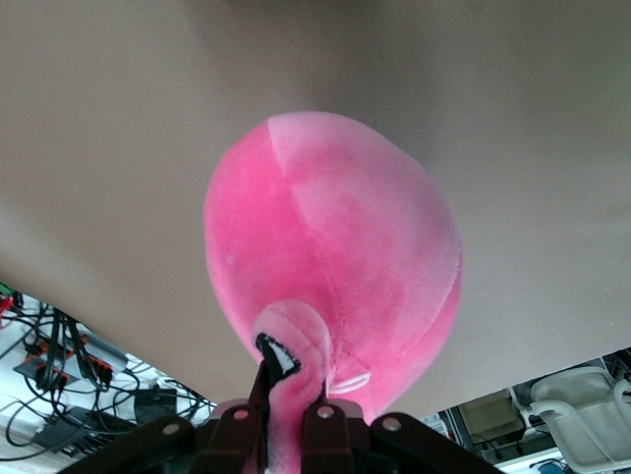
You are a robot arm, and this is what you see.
Let me know the depth of the spot at pixel x=133, y=460. Give it in inches.

3.8 inches

Depth reading at the spot at pixel x=108, y=461 (inches)?

3.8 inches

Let me know the depth of the spot at pixel x=209, y=101. Give it in inches.

16.2 inches

